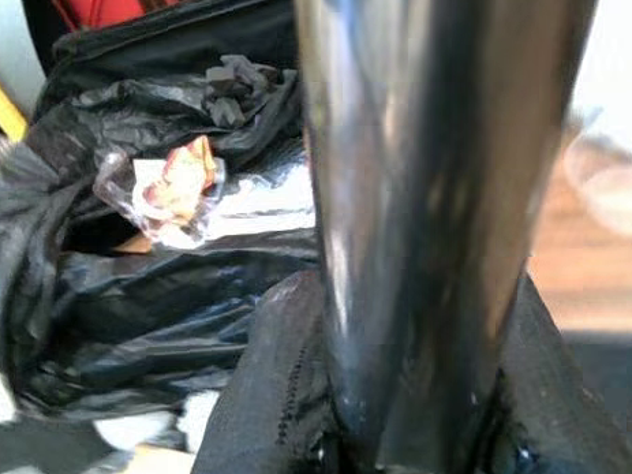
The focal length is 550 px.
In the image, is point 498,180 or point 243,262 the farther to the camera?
point 243,262

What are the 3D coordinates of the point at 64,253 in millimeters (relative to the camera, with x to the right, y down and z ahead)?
(-267, 17, 597)

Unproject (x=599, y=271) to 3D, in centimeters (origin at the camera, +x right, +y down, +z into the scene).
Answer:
(31.3, 3.7, 61.0)

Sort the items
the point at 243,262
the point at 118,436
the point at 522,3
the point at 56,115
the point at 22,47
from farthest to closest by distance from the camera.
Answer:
the point at 22,47 → the point at 56,115 → the point at 118,436 → the point at 243,262 → the point at 522,3

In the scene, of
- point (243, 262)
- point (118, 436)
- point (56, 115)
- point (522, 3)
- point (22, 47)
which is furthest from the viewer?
point (22, 47)

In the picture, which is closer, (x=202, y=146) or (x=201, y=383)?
(x=201, y=383)

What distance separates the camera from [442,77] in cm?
6.1

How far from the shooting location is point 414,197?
67mm

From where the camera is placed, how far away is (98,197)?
2.129ft

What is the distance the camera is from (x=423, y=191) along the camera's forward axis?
6.7cm

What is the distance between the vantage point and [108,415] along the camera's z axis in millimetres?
551

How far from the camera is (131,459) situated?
0.588 meters

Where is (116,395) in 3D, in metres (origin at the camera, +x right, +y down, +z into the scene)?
(-0.202, 0.160, 0.570)

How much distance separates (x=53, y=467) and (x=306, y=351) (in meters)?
0.663

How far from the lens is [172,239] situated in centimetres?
61.2

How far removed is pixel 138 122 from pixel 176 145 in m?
0.072

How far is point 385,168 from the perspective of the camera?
0.067 meters

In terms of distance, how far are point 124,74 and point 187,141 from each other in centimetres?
14.2

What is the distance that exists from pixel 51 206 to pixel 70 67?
0.875 feet

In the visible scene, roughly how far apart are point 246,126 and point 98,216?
0.200 meters

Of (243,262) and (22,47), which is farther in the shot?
(22,47)

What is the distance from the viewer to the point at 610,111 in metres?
0.699
